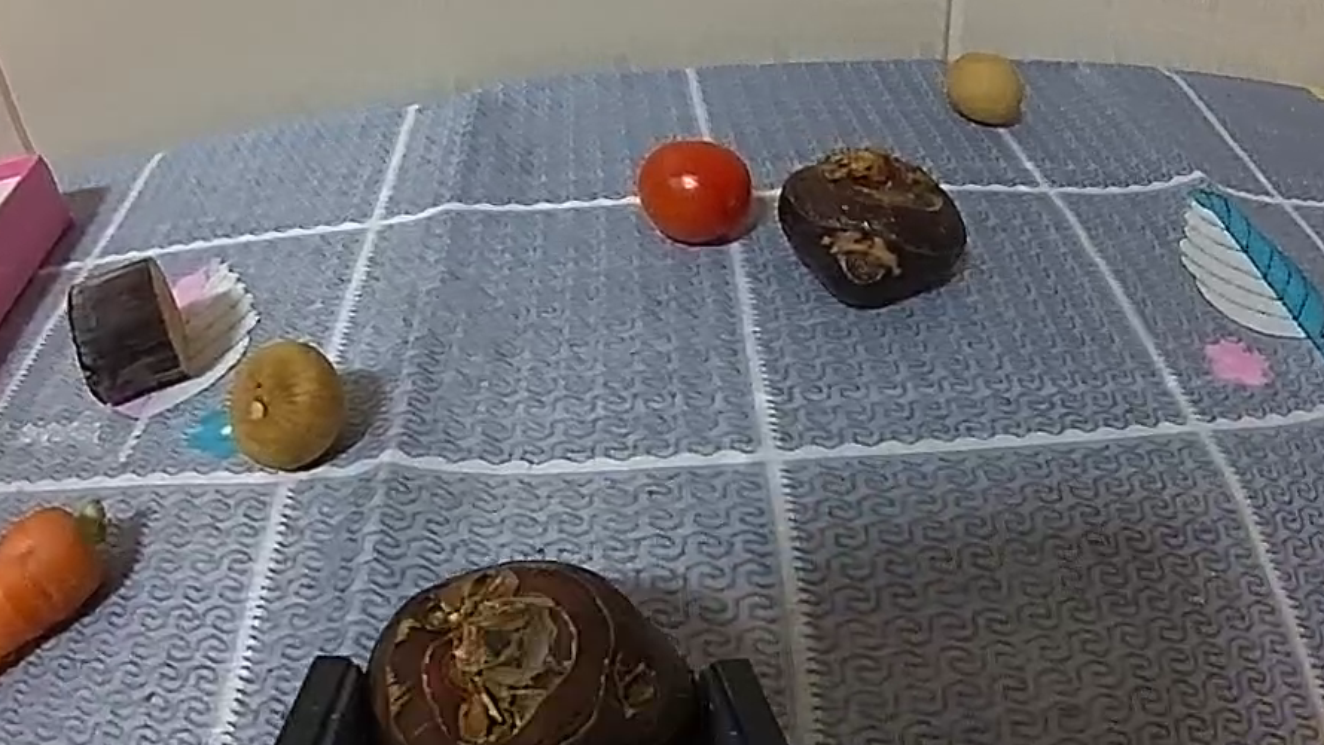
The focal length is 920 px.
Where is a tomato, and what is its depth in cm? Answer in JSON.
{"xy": [693, 192], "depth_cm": 22.5}
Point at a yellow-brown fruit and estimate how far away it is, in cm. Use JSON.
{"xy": [286, 403], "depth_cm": 18.5}
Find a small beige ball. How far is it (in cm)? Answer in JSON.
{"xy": [982, 89], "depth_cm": 26.1}
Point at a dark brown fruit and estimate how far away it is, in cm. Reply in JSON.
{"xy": [518, 714], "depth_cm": 10.4}
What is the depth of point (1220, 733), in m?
0.120
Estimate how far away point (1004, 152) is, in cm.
25.7
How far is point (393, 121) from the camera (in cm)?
31.8
